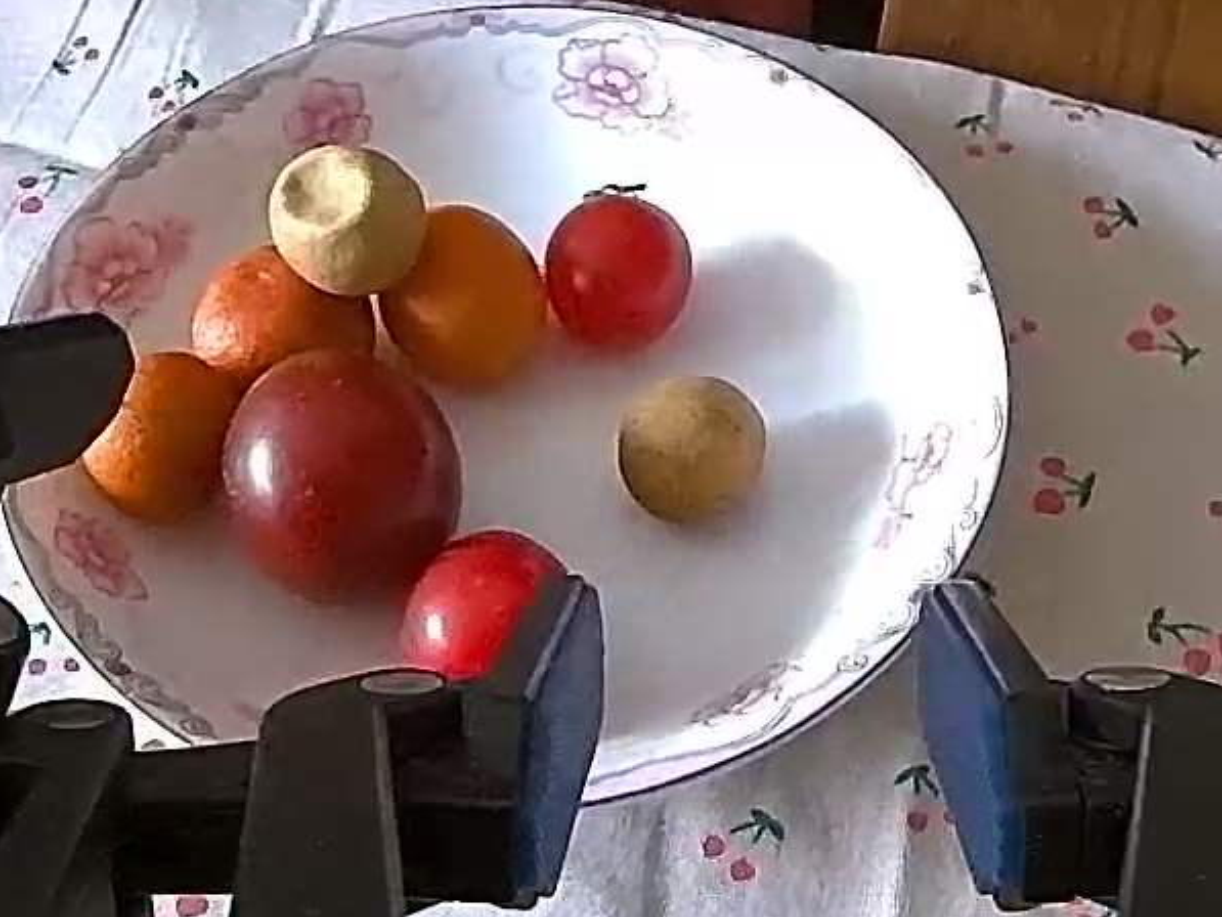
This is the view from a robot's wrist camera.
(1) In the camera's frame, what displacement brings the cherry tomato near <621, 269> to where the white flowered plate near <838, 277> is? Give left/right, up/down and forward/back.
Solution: Right 4.1 centimeters; down 0.2 centimeters; forward 1.4 centimeters.
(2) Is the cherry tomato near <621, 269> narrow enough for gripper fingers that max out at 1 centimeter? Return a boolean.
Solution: False
